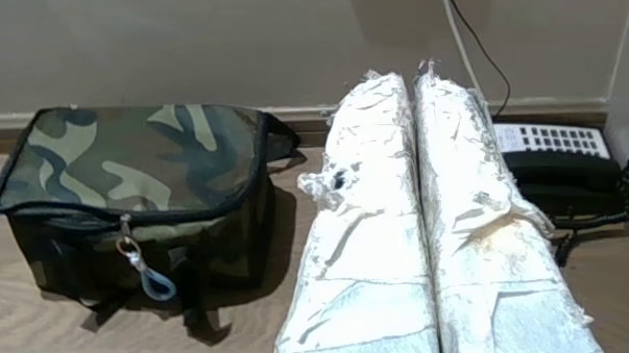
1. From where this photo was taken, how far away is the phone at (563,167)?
roughly 36.4 in
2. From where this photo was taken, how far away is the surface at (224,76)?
roughly 40.1 in
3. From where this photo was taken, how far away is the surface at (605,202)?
roughly 36.6 in
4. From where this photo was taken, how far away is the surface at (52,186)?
roughly 32.5 in
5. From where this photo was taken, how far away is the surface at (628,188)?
roughly 36.2 in
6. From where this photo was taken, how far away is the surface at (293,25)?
roughly 37.2 in
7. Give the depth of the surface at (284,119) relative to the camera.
roughly 41.7 in
